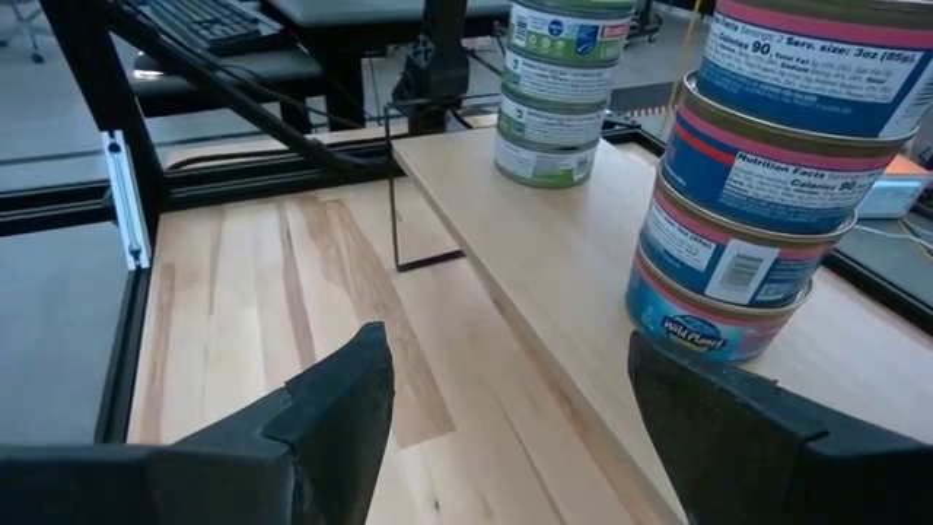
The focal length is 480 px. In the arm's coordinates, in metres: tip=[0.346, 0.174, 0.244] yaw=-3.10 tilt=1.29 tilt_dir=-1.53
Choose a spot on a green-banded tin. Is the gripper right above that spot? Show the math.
Green-banded tin: pixel (572, 37)
Going straight down, the gripper lands: below the image
Gap right in the image ≈ 0.054 m
Gap up in the image ≈ 0.256 m
Image right, in the arm's axes = (cos(yaw), sin(yaw)) = (cos(-3.10), sin(-3.10)) = (-0.999, -0.042)
Image up, in the arm's axes = (-sin(yaw), cos(yaw)) = (0.042, -0.999)
Move = gap right × image right + gap up × image up = 0.054 × (-0.999, -0.042) + 0.256 × (0.042, -0.999) = (-0.043, -0.258) m
Goal = tip + move = (0.346, 0.174) + (-0.043, -0.258) = (0.303, -0.084) m
Length of the move = √((-0.043)² + (-0.258)²) = 0.262 m
Lined up (within 0.02 m)? 0.262 ≥ 0.02, so no
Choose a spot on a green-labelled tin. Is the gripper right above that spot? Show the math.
Green-labelled tin: pixel (535, 166)
Going straight down, the gripper lands: below the image
Gap right in the image ≈ 0.039 m
Gap up in the image ≈ 0.263 m
Image right, in the arm's axes = (cos(yaw), sin(yaw)) = (cos(-3.10), sin(-3.10)) = (-0.999, -0.042)
Image up, in the arm's axes = (-sin(yaw), cos(yaw)) = (0.042, -0.999)
Move = gap right × image right + gap up × image up = 0.039 × (-0.999, -0.042) + 0.263 × (0.042, -0.999) = (-0.028, -0.264) m
Goal = tip + move = (0.346, 0.174) + (-0.028, -0.264) = (0.318, -0.090) m
Length of the move = √((-0.028)² + (-0.264)²) = 0.265 m
Lined up (within 0.02 m)? 0.265 ≥ 0.02, so no
